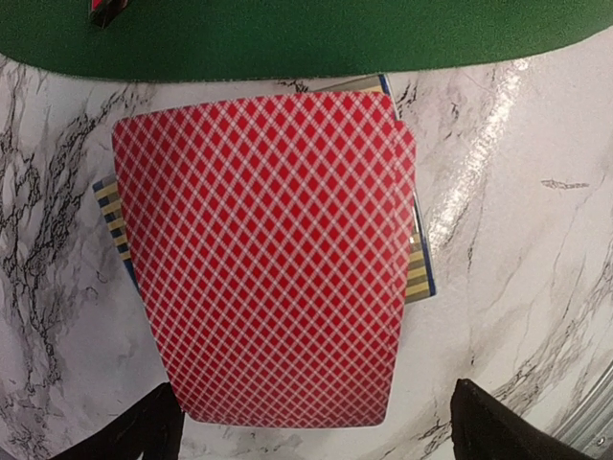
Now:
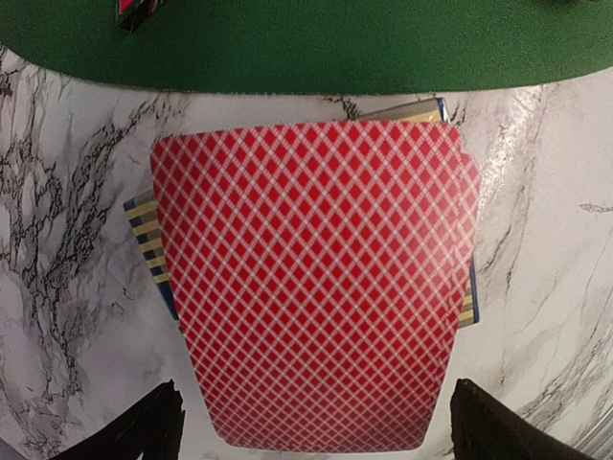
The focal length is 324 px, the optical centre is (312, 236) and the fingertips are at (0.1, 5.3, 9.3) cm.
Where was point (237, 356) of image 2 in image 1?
[202, 333]
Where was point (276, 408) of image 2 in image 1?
[243, 386]
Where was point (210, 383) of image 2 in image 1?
[179, 361]
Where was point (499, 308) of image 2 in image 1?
[462, 284]
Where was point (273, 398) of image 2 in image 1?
[238, 376]
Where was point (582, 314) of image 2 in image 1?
[552, 293]
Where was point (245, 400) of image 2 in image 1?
[213, 377]
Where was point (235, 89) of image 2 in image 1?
[195, 77]
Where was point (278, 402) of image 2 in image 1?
[243, 380]
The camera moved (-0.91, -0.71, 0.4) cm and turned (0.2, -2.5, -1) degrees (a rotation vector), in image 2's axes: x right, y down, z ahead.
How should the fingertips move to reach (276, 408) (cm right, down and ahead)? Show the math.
Same point in image 1: (243, 386)
Lens distortion: too large to triangulate
Depth ≈ 7.9 cm
Right of the camera ≈ -1.0 cm
Down from the camera ≈ 4.7 cm
From the fingertips = (right, down, depth) − fingertips = (-1.0, 4.7, 7.9) − (0.1, 5.3, 9.3) = (-1.1, -0.6, -1.4) cm
Would the fingertips close on that exact spot? maybe
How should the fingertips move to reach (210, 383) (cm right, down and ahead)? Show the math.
Same point in image 1: (179, 361)
Lens distortion: too large to triangulate
Depth ≈ 7.7 cm
Right of the camera ≈ -2.7 cm
Down from the camera ≈ 3.9 cm
From the fingertips = (right, down, depth) − fingertips = (-2.7, 3.9, 7.7) − (0.1, 5.3, 9.3) = (-2.8, -1.4, -1.6) cm
Would the fingertips close on that exact spot? no
